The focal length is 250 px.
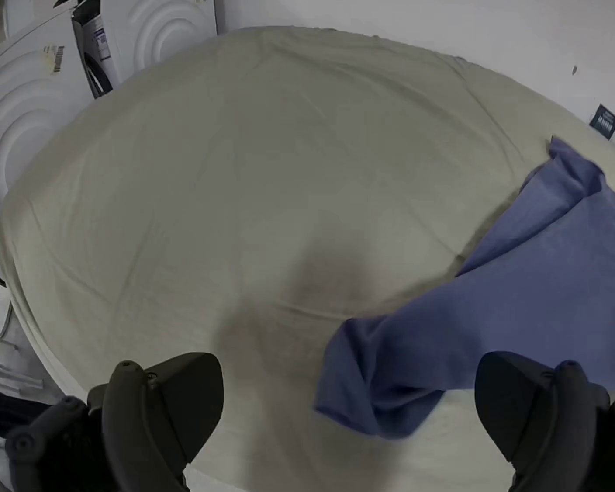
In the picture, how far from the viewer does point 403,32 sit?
0.686 meters

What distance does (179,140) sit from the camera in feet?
0.975

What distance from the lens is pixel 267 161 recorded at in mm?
263

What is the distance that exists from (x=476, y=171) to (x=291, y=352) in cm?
29.9

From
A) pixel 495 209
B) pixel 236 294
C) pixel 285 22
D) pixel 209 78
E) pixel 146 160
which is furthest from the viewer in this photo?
pixel 285 22

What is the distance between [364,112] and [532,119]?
48.9 centimetres

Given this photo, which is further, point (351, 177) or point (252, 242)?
point (351, 177)

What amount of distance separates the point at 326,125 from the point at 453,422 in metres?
0.344

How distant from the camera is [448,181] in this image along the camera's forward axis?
0.247 metres

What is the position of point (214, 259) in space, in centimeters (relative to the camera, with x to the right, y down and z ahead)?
(-7.9, 1.2, 20.4)

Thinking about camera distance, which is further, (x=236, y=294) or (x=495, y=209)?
(x=495, y=209)

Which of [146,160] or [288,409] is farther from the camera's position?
[146,160]

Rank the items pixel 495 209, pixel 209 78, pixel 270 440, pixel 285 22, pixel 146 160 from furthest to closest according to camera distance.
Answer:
pixel 285 22 > pixel 209 78 > pixel 146 160 > pixel 495 209 > pixel 270 440

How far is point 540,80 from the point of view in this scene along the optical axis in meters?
0.547

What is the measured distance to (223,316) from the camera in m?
0.178

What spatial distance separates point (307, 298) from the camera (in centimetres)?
18.5

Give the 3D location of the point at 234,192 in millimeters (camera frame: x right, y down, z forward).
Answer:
(-75, -52, 242)

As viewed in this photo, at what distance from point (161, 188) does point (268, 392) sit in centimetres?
23.5

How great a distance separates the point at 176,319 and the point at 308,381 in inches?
4.38

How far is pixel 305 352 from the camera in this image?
164 millimetres

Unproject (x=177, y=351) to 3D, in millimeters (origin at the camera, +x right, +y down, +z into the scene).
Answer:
(-100, 79, 163)

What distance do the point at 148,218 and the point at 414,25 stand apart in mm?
1081

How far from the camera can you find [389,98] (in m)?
0.348
